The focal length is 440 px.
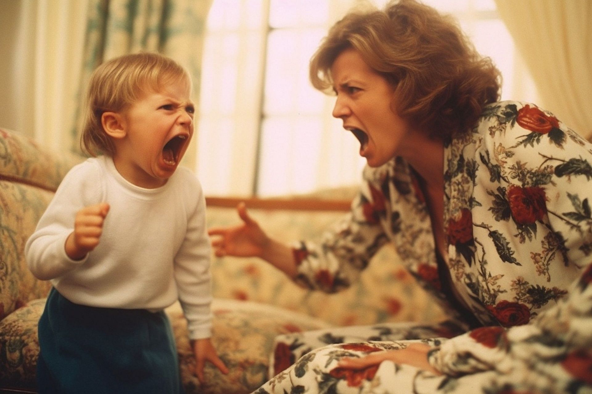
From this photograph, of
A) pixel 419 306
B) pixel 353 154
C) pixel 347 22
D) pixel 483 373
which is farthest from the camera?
pixel 353 154

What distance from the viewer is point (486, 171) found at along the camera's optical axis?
93 cm

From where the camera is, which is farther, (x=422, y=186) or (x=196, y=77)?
(x=196, y=77)

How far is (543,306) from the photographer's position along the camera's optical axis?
2.86ft

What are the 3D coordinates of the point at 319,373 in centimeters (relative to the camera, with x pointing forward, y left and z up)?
(67, -4, -27)

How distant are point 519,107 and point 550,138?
116 mm

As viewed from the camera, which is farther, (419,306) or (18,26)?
(18,26)

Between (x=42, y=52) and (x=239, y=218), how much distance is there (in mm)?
1447

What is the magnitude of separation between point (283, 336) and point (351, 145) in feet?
3.83

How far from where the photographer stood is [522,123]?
35.0 inches

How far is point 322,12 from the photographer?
226 centimetres

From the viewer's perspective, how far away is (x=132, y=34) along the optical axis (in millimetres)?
2248

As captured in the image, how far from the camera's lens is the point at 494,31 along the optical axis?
2.05 m

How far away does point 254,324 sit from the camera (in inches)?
47.5

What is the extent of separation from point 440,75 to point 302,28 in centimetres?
140

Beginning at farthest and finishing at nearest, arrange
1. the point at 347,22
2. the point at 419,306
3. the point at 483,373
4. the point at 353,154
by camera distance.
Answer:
1. the point at 353,154
2. the point at 419,306
3. the point at 347,22
4. the point at 483,373

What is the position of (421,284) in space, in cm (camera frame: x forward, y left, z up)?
(125, -36, -25)

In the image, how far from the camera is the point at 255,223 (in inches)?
51.2

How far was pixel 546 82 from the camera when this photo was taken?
1.87 metres

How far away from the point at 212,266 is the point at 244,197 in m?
0.33

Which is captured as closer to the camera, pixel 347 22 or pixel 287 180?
pixel 347 22

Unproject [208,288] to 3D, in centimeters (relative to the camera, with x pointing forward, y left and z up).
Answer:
(104, 20, -21)

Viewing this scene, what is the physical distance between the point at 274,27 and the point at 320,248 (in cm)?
146
